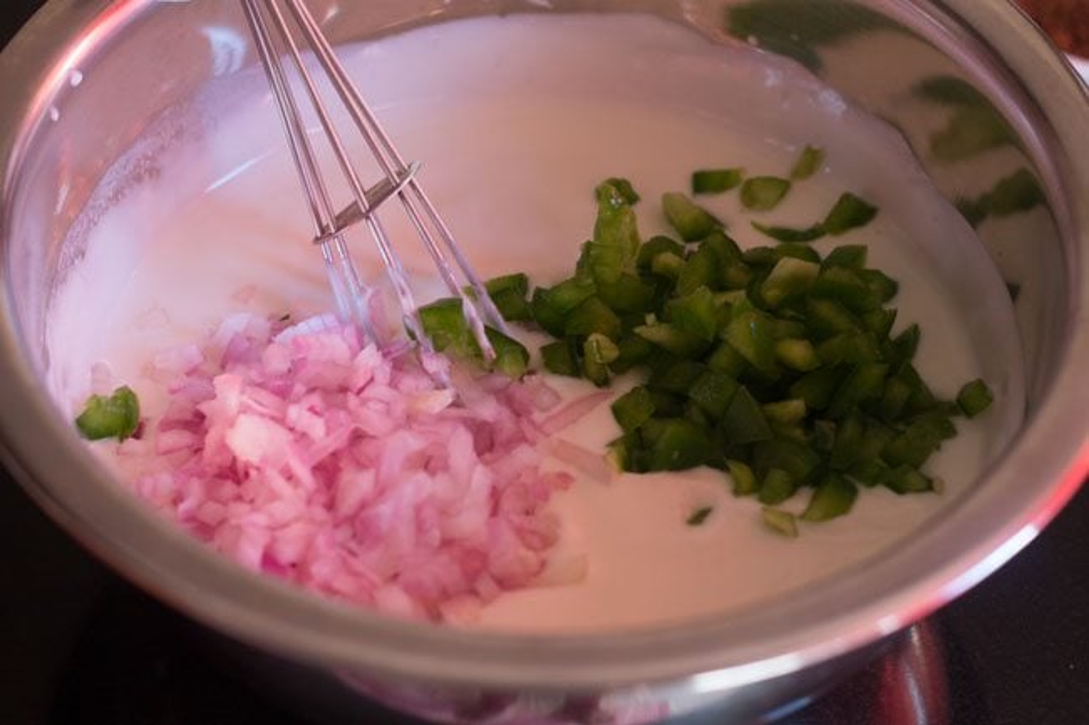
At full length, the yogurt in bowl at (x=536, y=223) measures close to 160 mm.
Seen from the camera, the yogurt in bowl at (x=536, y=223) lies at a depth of 344 mm.
